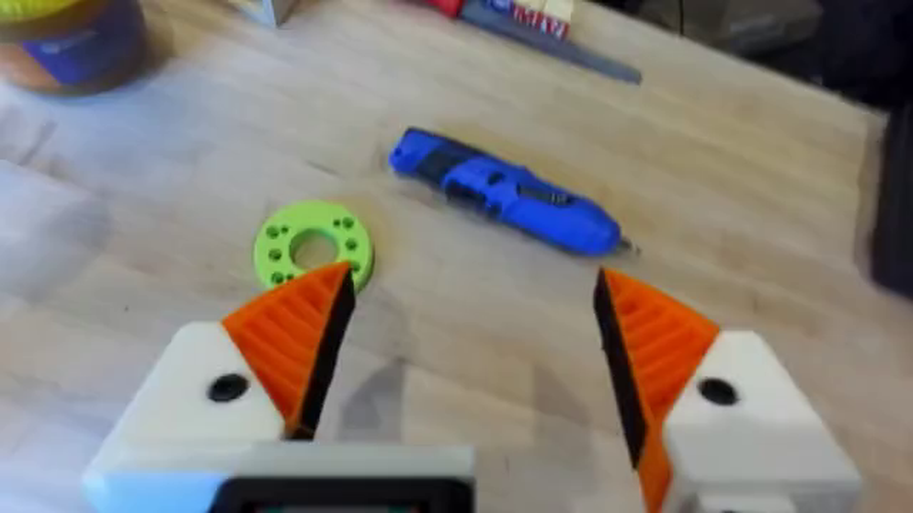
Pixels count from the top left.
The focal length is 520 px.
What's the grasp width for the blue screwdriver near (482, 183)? 4.9 cm
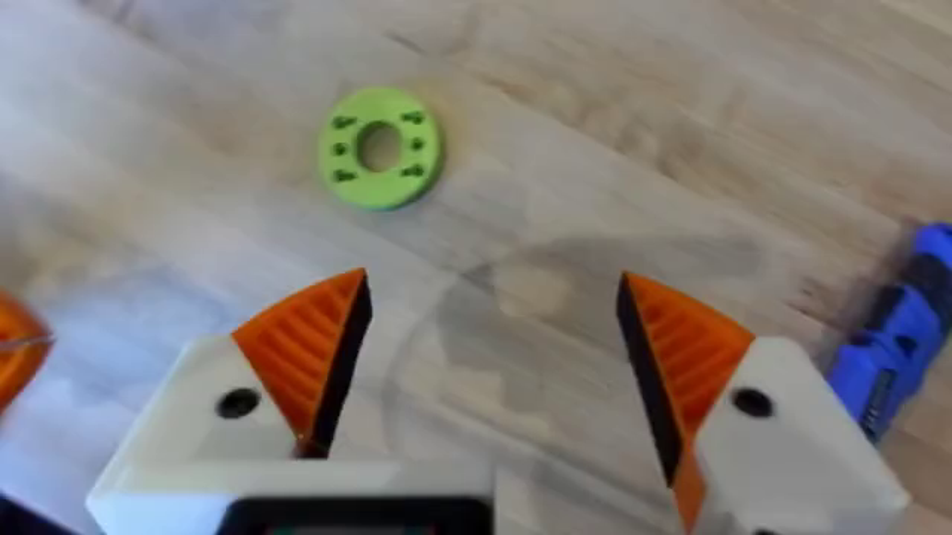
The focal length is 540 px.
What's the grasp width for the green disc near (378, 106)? 8.9 cm
